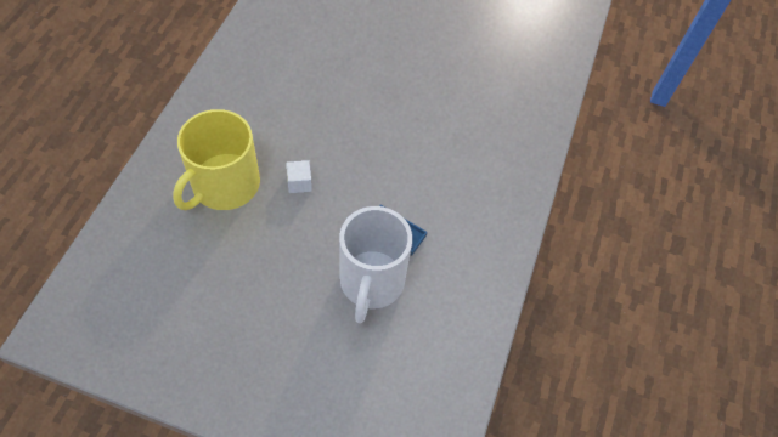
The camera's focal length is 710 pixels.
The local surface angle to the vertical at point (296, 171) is 90°.
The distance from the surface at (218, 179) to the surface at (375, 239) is 19.8 centimeters.
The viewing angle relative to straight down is 30°.
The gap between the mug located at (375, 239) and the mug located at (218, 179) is 15.0 centimeters.
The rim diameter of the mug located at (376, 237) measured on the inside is 6.9 centimeters.
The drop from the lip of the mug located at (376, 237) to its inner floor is 10.1 centimeters.
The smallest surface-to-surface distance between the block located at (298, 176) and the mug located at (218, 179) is 3.6 centimeters.
